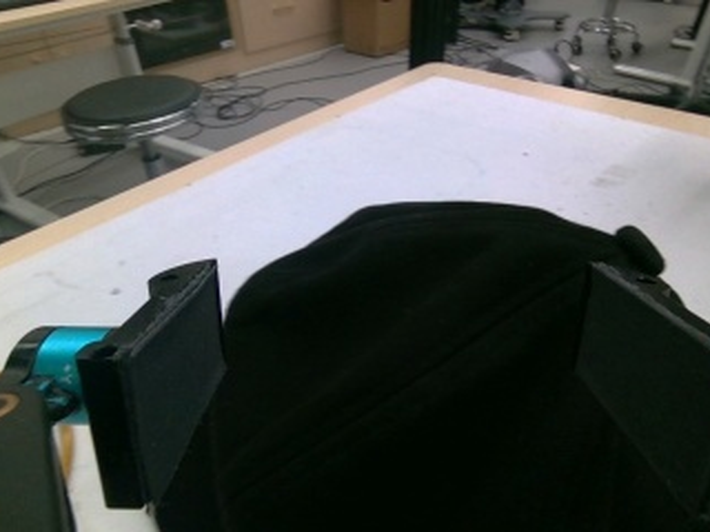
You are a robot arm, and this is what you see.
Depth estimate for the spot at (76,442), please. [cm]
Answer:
Approximately 23.9 centimetres
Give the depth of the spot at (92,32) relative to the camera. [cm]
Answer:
Approximately 167.7 centimetres
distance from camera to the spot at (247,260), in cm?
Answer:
Approximately 35.3 centimetres
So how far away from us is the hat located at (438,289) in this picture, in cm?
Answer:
Approximately 16.4 centimetres
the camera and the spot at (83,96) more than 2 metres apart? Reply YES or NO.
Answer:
NO
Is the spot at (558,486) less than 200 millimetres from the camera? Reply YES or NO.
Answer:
YES
